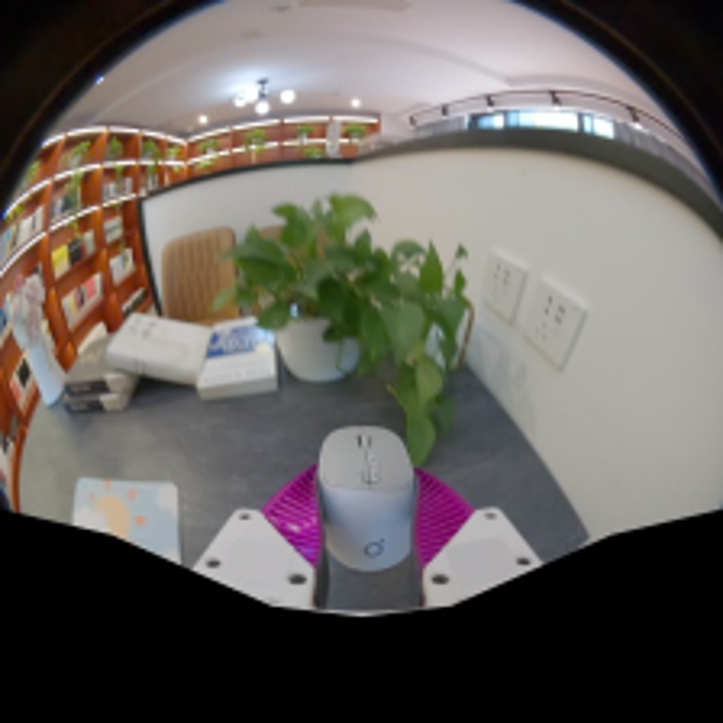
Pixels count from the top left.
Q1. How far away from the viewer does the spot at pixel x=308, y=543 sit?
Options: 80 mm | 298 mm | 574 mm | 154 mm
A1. 80 mm

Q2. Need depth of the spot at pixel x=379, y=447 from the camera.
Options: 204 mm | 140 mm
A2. 140 mm

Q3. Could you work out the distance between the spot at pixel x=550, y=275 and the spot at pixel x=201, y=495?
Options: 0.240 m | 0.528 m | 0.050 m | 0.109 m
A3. 0.528 m

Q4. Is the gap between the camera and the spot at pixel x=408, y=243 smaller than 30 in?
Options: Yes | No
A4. Yes

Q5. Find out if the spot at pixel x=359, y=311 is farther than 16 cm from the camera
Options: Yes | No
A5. Yes

